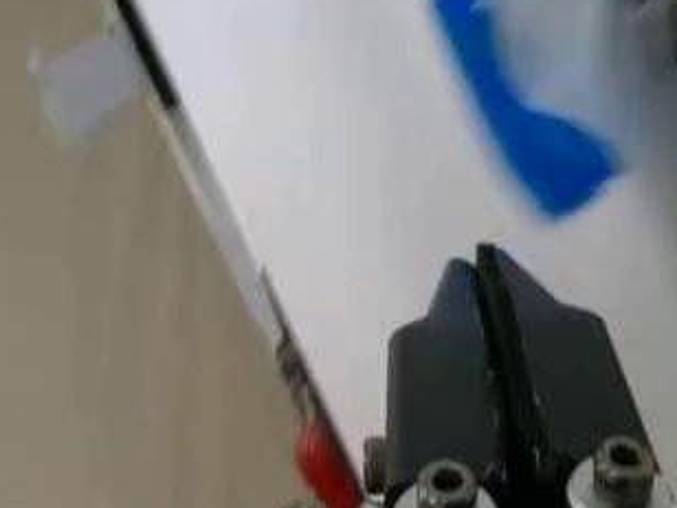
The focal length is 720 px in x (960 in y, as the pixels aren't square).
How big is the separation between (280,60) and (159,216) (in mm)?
1662

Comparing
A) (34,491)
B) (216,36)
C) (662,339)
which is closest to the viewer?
(662,339)

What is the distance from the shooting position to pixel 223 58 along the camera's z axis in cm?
87.9

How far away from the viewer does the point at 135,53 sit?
245.3cm

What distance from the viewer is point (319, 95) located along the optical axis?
2.324 ft

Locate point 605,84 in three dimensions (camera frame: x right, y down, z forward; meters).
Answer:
(0.100, -0.048, 0.261)

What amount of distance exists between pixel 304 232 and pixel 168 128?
65.35 inches

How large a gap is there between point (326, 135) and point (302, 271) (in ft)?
0.699

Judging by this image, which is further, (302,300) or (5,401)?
(5,401)

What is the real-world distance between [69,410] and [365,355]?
156.0cm

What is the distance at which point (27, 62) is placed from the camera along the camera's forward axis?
236.5 cm

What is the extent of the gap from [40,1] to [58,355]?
881 mm

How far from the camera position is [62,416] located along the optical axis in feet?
6.996

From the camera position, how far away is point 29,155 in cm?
229.6

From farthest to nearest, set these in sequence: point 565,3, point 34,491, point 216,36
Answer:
1. point 34,491
2. point 216,36
3. point 565,3

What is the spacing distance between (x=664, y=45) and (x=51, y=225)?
87.37 inches

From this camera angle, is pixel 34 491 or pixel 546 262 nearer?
pixel 546 262

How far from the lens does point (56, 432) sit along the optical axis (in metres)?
2.121

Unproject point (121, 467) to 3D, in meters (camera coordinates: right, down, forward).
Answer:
(-0.626, 0.467, 2.134)

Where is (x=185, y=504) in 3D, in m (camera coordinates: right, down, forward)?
(-0.448, 0.558, 2.149)

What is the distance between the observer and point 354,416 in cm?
93.1

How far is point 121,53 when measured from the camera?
8.004 ft

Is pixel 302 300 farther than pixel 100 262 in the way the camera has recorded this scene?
No
